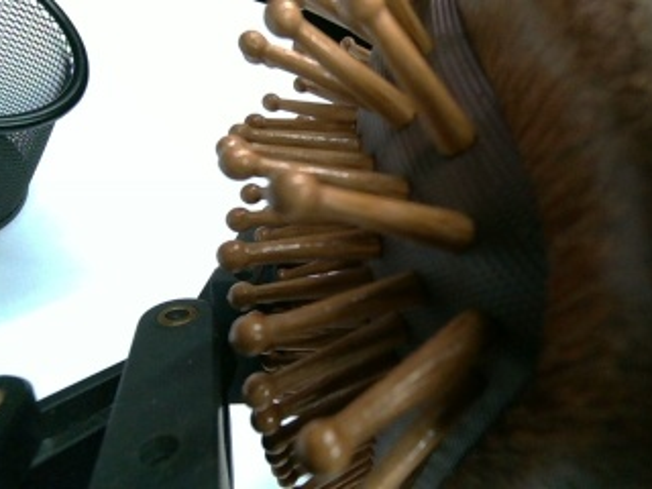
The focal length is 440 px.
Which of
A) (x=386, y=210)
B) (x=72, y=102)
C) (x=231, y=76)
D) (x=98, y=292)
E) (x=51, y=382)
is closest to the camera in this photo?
(x=386, y=210)

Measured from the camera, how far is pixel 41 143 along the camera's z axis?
196mm

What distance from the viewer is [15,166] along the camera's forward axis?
19.1 cm

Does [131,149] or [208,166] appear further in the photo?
[208,166]

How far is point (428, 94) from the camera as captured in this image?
6.2cm

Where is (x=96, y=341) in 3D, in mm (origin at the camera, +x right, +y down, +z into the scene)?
(-118, 50, 236)

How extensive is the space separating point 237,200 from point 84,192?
105 mm

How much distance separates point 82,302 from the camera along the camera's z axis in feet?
0.791

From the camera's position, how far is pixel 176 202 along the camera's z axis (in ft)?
1.005

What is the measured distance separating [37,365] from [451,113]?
230 mm

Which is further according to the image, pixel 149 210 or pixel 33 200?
pixel 149 210

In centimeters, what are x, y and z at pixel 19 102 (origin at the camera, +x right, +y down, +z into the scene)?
(-14.4, -6.7, 21.8)

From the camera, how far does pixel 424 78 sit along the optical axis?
0.062 meters

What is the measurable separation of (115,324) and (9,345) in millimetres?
46

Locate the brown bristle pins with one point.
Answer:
[333,204]

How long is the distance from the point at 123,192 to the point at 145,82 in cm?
10.3

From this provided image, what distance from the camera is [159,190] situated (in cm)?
30.2

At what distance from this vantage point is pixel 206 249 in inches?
12.01
